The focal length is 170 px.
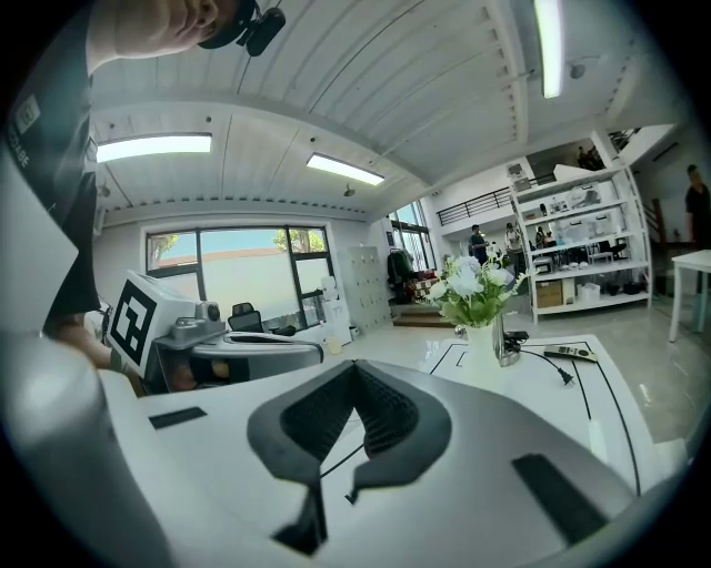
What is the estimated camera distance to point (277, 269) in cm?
309.0

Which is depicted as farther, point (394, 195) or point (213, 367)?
point (394, 195)

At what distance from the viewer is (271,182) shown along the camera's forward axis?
2182 millimetres

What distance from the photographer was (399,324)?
11.276ft

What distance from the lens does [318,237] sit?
3.682 metres

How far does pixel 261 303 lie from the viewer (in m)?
2.835

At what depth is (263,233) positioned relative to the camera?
299.0 cm

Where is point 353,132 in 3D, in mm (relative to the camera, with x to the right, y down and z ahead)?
(-36, -1750, 1593)

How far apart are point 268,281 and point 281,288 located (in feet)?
0.971

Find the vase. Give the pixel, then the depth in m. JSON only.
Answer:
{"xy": [482, 342], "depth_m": 0.284}

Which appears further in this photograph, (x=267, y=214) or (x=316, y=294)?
(x=316, y=294)

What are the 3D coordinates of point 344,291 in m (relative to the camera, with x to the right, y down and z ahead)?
(-0.255, 0.217, 3.560)

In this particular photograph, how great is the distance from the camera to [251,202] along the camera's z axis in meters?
2.508

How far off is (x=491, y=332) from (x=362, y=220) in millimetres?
4251

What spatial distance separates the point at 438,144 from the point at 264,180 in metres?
2.634

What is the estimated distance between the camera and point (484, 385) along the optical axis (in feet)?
0.881

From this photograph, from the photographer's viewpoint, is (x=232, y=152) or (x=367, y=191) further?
(x=367, y=191)

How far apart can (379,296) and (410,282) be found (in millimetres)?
1205
